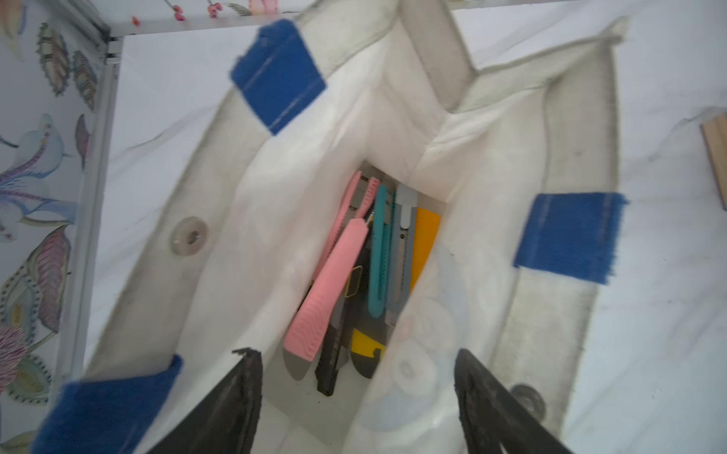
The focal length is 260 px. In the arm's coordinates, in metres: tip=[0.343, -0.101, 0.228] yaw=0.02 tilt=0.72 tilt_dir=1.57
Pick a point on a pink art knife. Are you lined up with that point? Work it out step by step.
Pink art knife: at (334, 282)
Spot straight below the gripper: (357, 316)
Gap right in the image ≈ -0.025 m
Gap up in the image ≈ 0.034 m
Image right, in the arm's axes = (cos(yaw), sin(yaw)) = (cos(0.02), sin(0.02)) = (1.000, 0.020)
Image up, in the arm's axes = (-sin(yaw), cos(yaw)) = (-0.020, 1.000)
Move = gap right · image right + gap up · image up = -0.025 · (1.000, 0.020) + 0.034 · (-0.020, 1.000) = (-0.026, 0.034) m
New position = tip + move = (0.343, -0.101) + (-0.026, 0.034) = (0.317, -0.067) m
Distance to move = √((-0.026)² + 0.034²) = 0.043 m
Lined up (within 0.02 m)? 0.043 ≥ 0.02, so no
